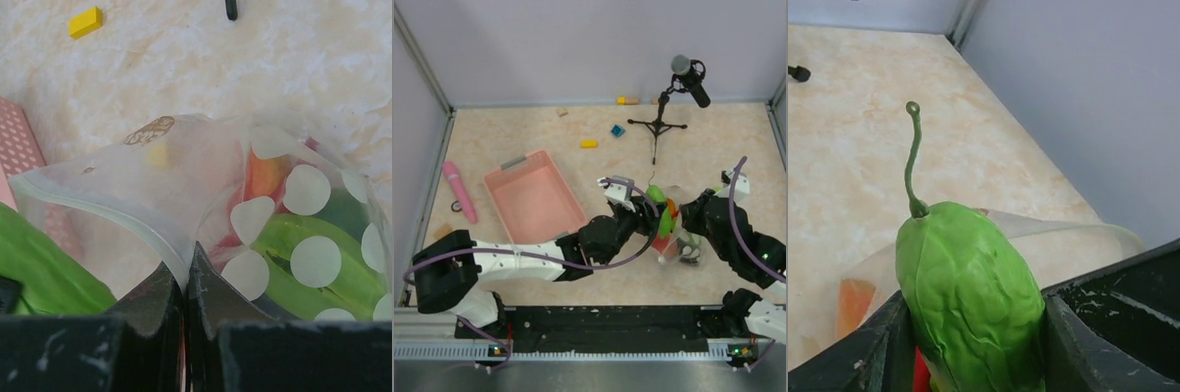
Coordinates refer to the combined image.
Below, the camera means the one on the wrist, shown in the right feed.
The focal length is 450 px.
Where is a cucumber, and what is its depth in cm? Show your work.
Pixel: (973, 270)
Endpoints: (914, 328), (1033, 276)
Size in the image = sqrt((1033 - 914)^2 + (328 - 276)^2) = 130 px
Real size ≈ 3.6 cm
Distance = focal length * real size / size in the image = 450 * 3.6 / 130 = 12.5 cm
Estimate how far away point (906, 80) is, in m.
0.623
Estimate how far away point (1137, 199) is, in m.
0.636
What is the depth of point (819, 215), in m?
0.422
